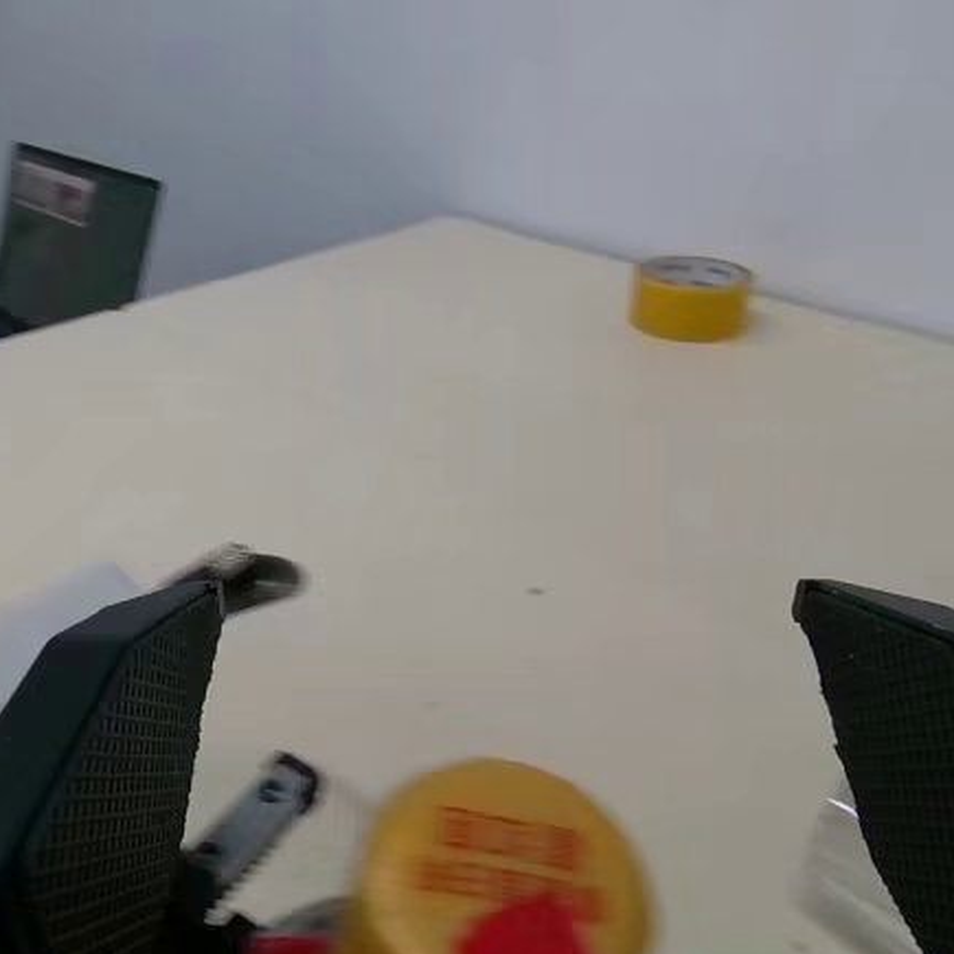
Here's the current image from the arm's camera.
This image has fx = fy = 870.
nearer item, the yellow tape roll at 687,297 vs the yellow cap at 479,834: yellow cap
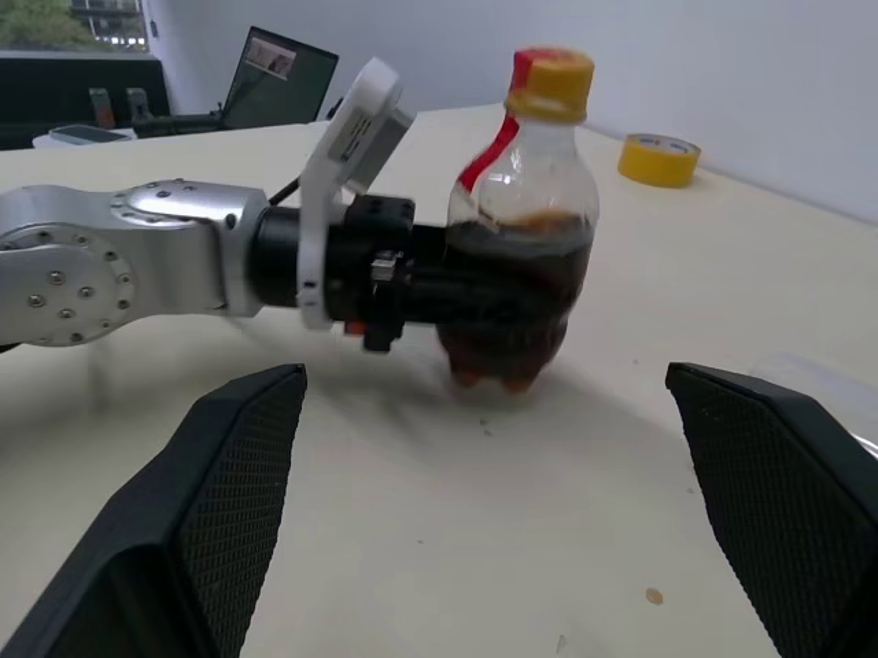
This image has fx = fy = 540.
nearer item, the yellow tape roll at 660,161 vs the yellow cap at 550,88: yellow cap
